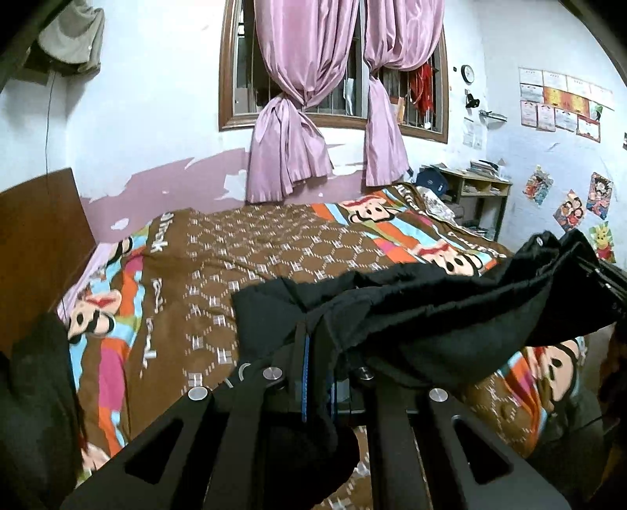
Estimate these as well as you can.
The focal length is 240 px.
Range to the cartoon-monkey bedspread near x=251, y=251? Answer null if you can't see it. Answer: approx. 743 mm
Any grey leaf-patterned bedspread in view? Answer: no
